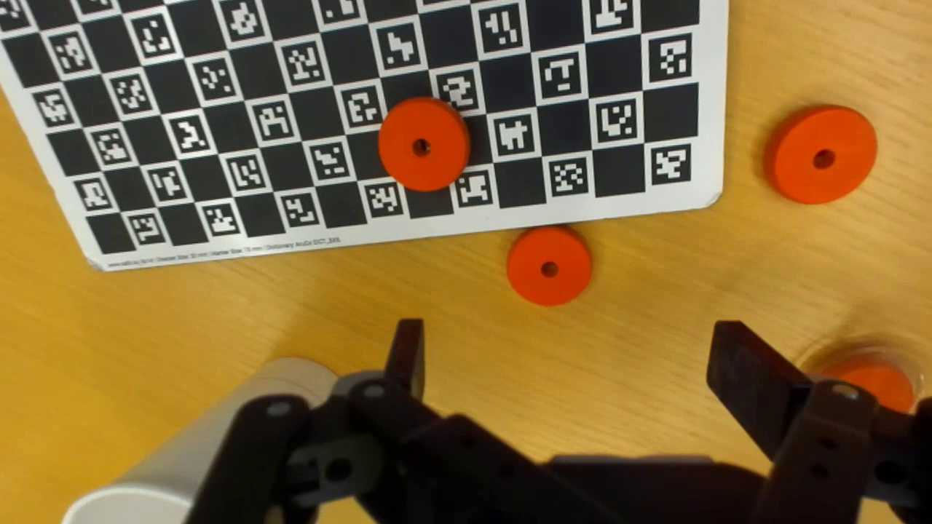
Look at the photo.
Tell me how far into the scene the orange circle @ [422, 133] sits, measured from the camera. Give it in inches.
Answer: approximately 8.3 inches
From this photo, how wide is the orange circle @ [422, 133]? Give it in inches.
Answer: approximately 1.4 inches
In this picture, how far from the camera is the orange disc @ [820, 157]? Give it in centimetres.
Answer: approximately 20.7 centimetres
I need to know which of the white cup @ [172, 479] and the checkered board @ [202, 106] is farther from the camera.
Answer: the checkered board
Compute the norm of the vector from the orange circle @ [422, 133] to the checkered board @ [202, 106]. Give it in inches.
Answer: approximately 3.9 inches
